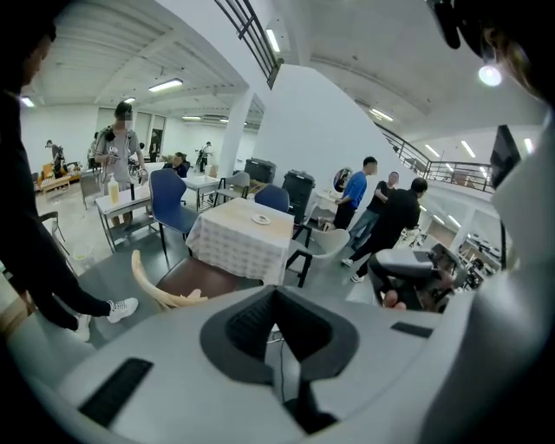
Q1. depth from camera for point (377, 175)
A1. 2.495 m.

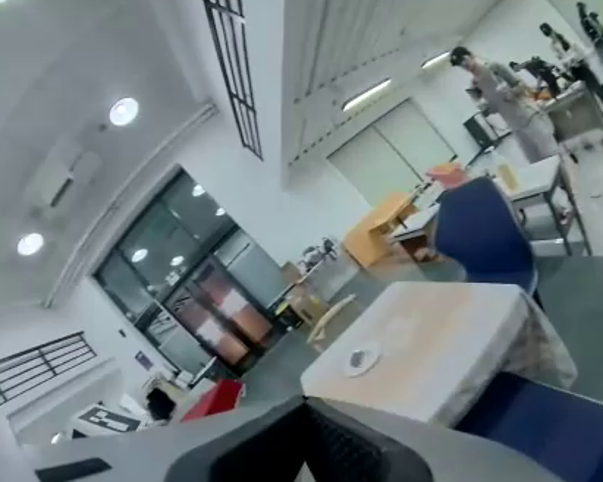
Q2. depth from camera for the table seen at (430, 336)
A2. 0.498 m.

